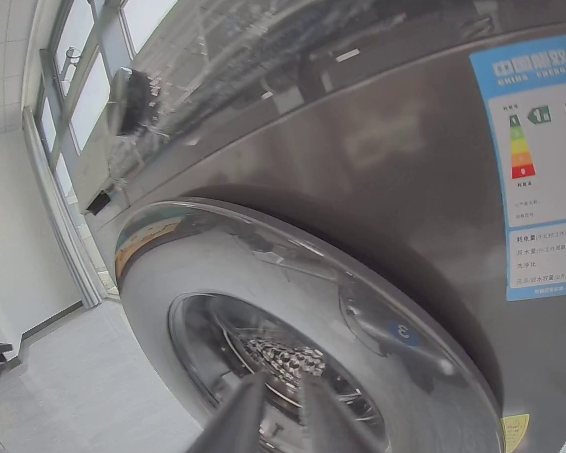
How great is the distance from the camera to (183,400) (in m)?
0.364

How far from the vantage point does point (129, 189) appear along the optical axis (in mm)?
241

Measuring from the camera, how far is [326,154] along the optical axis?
4.89 inches

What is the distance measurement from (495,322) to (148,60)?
0.946 feet

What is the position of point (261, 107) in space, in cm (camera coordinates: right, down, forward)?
(-1.1, -6.3, 13.0)

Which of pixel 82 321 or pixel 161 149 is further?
pixel 82 321

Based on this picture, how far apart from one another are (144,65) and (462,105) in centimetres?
21.7

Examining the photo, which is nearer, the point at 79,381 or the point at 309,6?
the point at 309,6

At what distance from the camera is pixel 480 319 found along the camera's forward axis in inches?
4.30

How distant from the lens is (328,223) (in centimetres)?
13.9

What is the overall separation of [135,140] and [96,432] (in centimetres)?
127.1

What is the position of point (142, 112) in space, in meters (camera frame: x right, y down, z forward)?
(-0.111, -0.092, 0.180)

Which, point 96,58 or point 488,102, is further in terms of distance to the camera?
point 96,58

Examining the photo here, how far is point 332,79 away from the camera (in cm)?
10.7

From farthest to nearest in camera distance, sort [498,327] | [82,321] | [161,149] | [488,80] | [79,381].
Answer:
[82,321], [79,381], [161,149], [498,327], [488,80]

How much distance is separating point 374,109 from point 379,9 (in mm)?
43

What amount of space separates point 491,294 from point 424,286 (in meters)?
0.035

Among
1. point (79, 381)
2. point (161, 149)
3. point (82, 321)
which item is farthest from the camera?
point (82, 321)

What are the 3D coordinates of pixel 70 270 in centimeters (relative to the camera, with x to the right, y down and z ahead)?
(-273.4, 54.2, 268.7)

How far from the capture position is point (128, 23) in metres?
1.069

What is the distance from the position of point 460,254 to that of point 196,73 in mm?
175

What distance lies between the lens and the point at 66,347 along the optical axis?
1727 millimetres

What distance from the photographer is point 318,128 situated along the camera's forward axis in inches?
4.76
